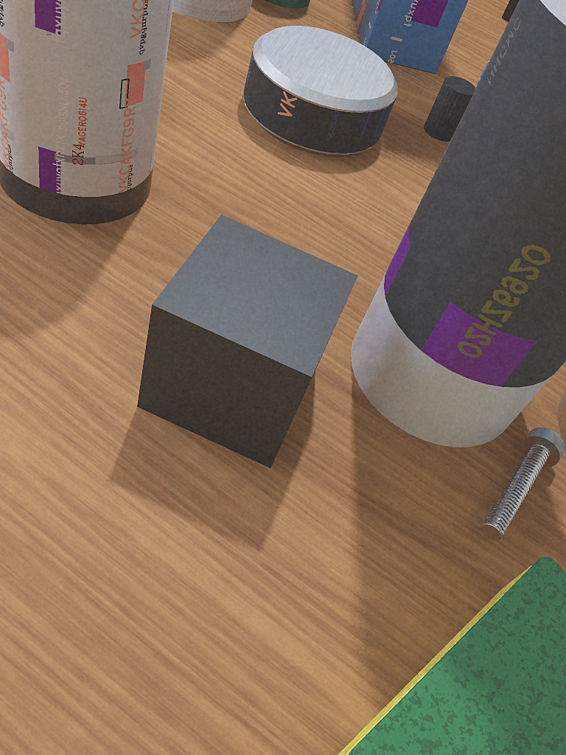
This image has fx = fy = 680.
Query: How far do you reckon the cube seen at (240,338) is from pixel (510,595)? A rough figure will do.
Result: 4 in.
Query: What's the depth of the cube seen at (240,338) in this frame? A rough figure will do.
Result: 8 in.
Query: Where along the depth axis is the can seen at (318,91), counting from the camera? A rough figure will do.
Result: 14 in.
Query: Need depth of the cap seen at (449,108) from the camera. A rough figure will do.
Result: 16 in.
